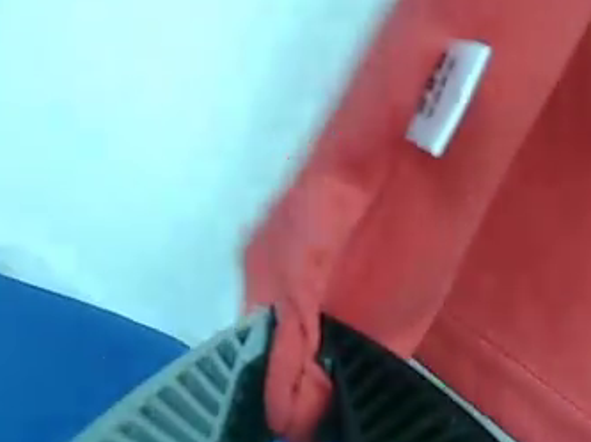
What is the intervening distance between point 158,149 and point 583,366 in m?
0.136

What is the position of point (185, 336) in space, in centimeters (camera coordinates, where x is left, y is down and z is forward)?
(3.4, 3.6, 25.6)

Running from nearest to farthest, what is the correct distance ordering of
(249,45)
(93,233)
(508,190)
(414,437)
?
(414,437)
(508,190)
(249,45)
(93,233)

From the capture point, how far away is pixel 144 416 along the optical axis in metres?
0.105

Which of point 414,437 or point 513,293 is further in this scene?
point 513,293

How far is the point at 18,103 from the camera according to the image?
0.262m

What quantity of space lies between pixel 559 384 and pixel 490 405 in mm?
17

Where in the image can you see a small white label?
(448, 94)

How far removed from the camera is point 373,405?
11.0cm

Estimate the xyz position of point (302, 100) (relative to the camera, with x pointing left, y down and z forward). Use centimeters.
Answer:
(-0.2, -3.4, 22.6)

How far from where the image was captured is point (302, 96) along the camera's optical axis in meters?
0.225

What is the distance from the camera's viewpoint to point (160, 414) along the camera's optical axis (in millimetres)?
106

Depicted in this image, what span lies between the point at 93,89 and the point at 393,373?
0.167m

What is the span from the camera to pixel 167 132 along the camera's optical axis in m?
0.244

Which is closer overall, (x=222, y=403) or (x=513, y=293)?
(x=222, y=403)

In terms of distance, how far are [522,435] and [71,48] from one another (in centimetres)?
17.2

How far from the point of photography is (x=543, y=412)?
194 millimetres

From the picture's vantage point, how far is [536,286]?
191 millimetres
